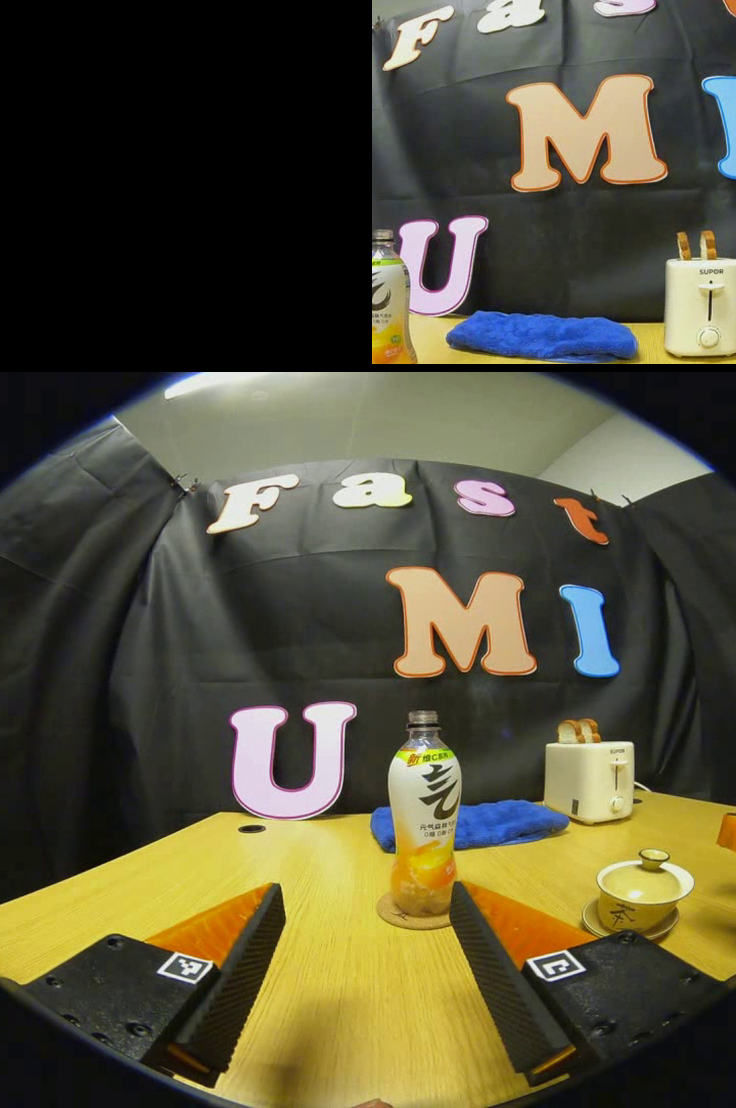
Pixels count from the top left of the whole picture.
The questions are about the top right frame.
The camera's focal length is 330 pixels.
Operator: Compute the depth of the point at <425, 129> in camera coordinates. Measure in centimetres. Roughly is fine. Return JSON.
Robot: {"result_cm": 93}
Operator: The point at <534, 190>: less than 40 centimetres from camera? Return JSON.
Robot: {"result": false}
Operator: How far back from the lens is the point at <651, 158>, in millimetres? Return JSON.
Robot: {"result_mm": 705}
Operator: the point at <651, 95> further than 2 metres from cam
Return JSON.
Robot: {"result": false}
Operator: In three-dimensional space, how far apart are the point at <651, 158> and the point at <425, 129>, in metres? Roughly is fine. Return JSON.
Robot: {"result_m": 0.65}
